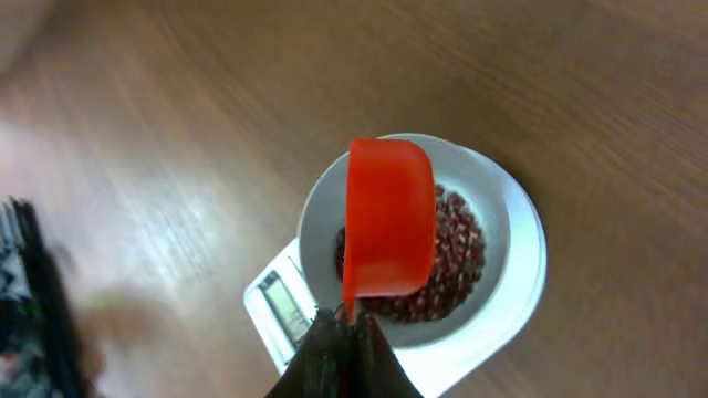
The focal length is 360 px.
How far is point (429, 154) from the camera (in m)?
0.217
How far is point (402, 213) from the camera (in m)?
0.113
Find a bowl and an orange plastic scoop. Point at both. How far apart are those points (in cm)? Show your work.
Bowl: pixel (460, 173), depth ≈ 21.5 cm
Orange plastic scoop: pixel (389, 252), depth ≈ 11.2 cm
Gap in the image plane ≈ 6.3 cm
Depth gap = 21.5 - 11.2 = 10.3 cm
Straight-line distance = √(gap in the image plane² + depth gap²) = √(6.3² + 10.3²) = 12.1 cm
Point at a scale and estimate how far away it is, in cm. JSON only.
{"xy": [436, 363], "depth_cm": 22.7}
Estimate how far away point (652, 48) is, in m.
0.251
